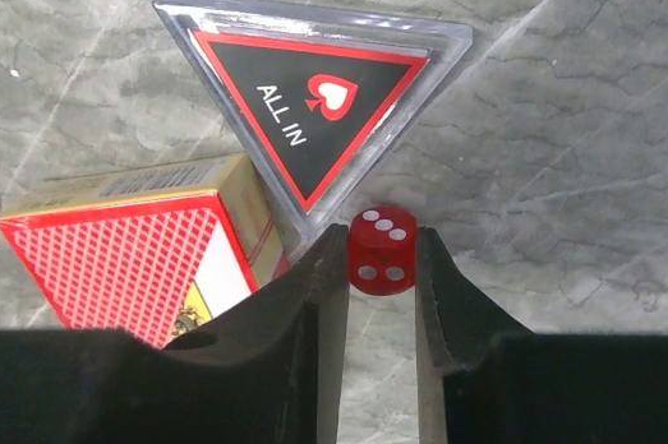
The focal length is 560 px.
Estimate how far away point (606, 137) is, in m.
0.14
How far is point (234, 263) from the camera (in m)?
0.14
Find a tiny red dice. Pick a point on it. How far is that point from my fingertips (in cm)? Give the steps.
Where the fingertips would meet: pixel (381, 236), depth ~ 14.9 cm
Tiny red dice: pixel (383, 230), depth ~ 15.0 cm
Forward = object depth - fingertip depth = 15.0 - 14.9 = 0.1 cm
Right of the fingertips ~ 0.0 cm
Down from the fingertips ~ -0.2 cm
Straight-line distance = sqrt(forward**2 + right**2 + down**2) = sqrt(0.1**2 + 0.0**2 + (-0.2)**2) = 0.2 cm
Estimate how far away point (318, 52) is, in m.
0.13
